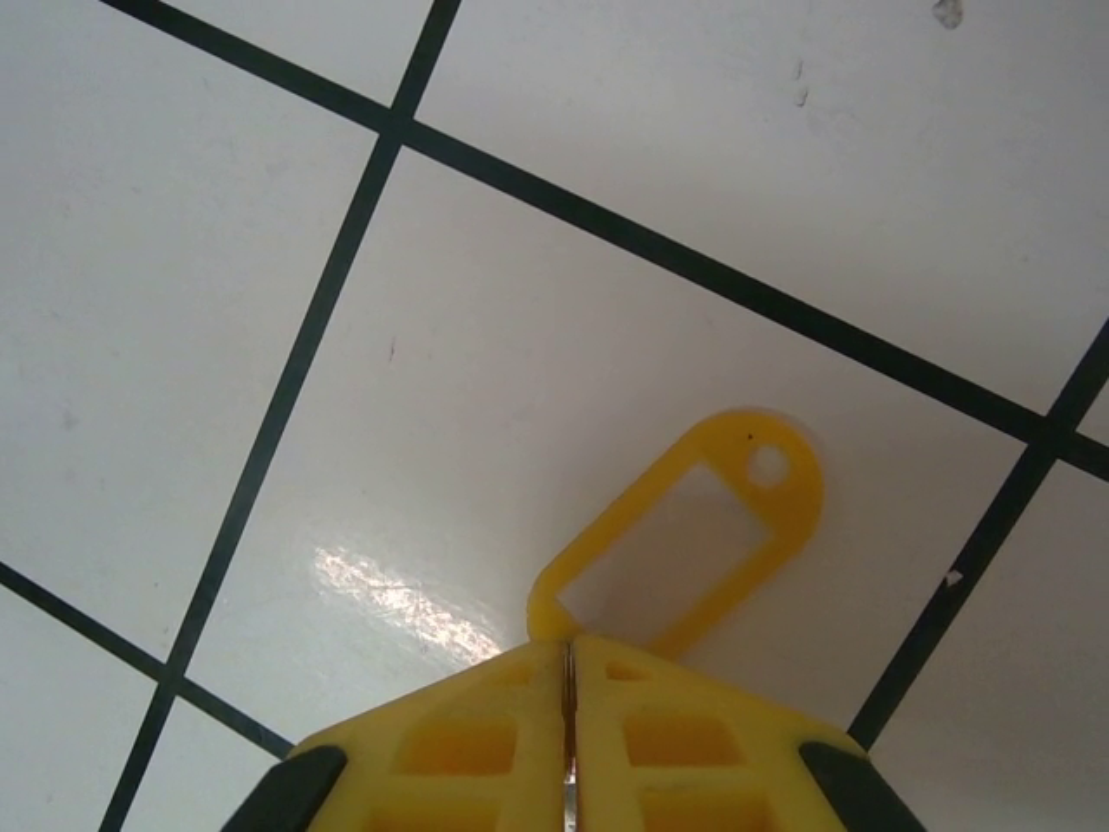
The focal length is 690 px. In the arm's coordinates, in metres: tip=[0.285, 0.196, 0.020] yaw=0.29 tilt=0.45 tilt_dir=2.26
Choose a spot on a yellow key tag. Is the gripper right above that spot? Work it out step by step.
Yellow key tag: pixel (733, 442)
Spot straight below the gripper: (581, 648)
Error right in the picture ≈ 0.023 m
Error up in the picture ≈ 0.031 m
Picture right, in the arm's axes = (cos(yaw), sin(yaw)) = (cos(0.29), sin(0.29)) = (0.958, 0.286)
Picture up, in the arm's axes = (-sin(yaw), cos(yaw)) = (-0.286, 0.958)
Move = error right × picture right + error up × picture up = 0.023 × (0.958, 0.286) + 0.031 × (-0.286, 0.958) = (0.013, 0.036) m
Goal = tip + move = (0.285, 0.196) + (0.013, 0.036) = (0.298, 0.232) m
Length of the move = √(0.013² + 0.036²) = 0.038 m
Lined up (within 0.02 m)? 0.038 ≥ 0.02, so no
